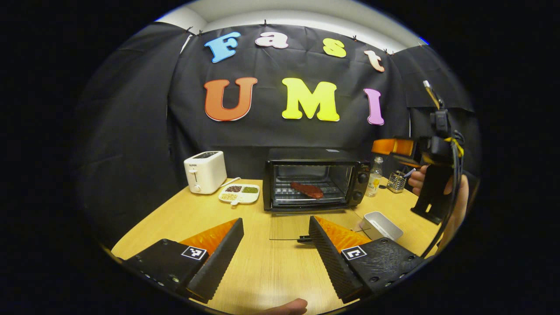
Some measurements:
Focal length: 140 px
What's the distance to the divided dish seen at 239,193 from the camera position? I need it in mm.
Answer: 497 mm
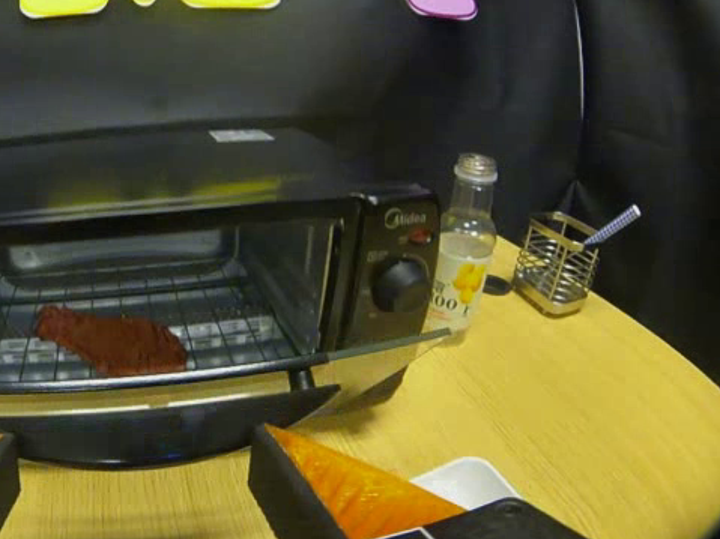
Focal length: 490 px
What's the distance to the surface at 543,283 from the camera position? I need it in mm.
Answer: 526 mm
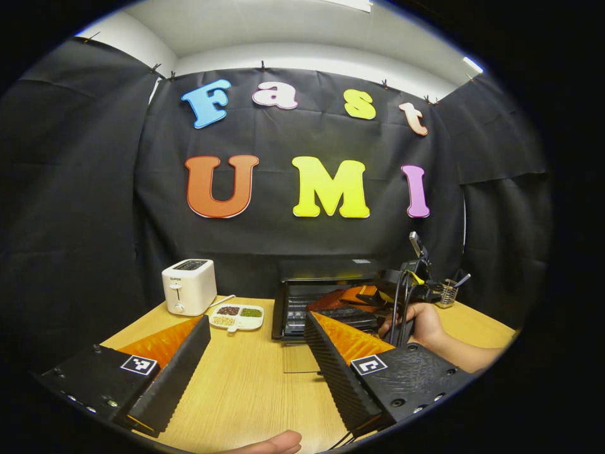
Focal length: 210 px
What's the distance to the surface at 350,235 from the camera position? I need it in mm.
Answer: 789 mm
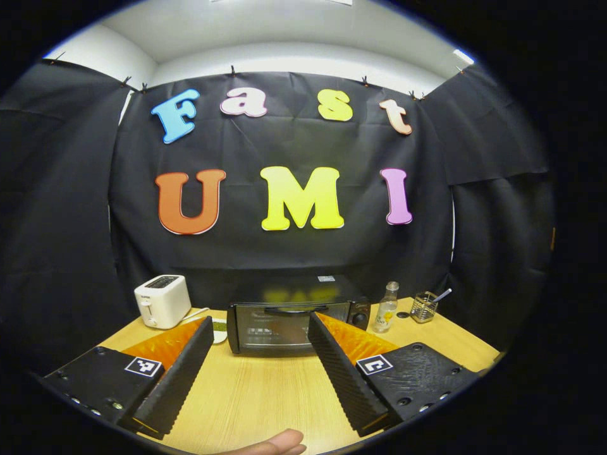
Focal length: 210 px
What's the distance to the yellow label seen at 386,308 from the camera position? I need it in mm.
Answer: 483 mm
